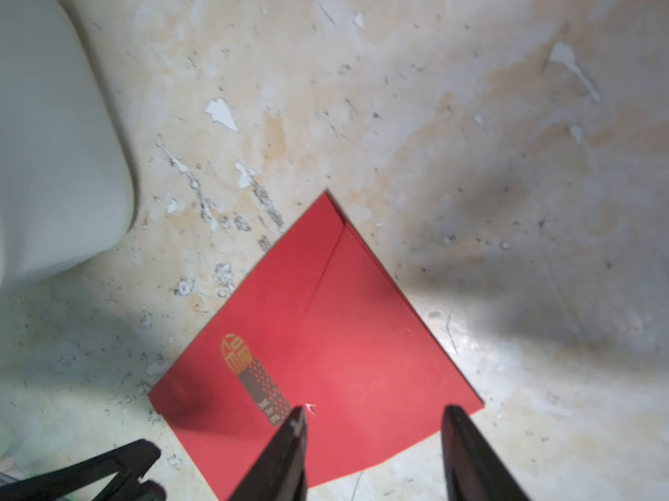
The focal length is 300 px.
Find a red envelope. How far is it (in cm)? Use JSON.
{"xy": [343, 325], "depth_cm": 14.5}
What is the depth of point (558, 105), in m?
0.094
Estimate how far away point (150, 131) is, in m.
0.166
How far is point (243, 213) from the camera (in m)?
0.154
